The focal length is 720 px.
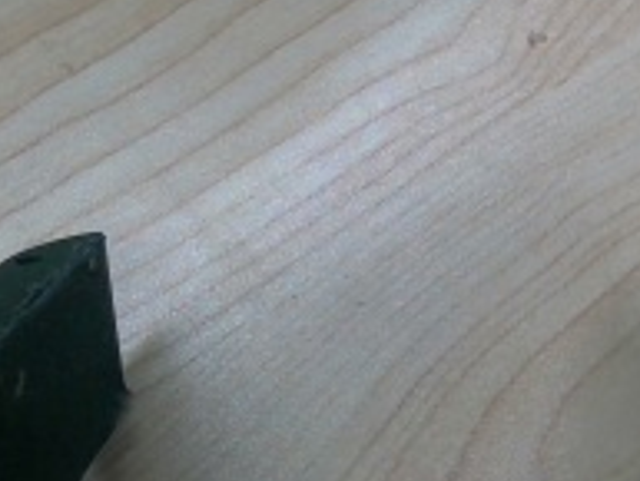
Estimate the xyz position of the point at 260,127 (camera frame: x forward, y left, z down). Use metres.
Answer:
(0.125, 0.010, -0.019)

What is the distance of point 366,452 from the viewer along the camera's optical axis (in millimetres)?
98

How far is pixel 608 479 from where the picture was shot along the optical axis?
9.5 cm

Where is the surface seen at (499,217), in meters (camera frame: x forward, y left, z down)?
(0.115, -0.029, -0.004)

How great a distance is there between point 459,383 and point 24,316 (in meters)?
0.06

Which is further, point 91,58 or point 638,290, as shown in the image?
point 91,58

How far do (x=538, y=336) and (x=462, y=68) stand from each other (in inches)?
2.03

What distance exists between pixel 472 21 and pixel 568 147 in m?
0.03

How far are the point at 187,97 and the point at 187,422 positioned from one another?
0.06 m

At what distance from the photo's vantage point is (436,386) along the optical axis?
102 millimetres

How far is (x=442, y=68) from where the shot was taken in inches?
5.11

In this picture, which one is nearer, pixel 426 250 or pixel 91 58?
pixel 426 250

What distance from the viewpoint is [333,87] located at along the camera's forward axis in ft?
0.42

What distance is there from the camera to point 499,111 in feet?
0.41

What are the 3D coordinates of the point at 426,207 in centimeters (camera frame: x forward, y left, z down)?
(11.7, -1.7, -0.5)

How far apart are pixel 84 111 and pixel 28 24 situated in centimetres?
2.4

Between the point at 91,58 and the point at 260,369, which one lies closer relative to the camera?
the point at 260,369

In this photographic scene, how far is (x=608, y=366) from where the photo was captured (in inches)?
4.04

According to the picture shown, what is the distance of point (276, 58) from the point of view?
0.13m

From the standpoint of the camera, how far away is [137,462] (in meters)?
0.10

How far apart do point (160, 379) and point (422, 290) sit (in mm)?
41
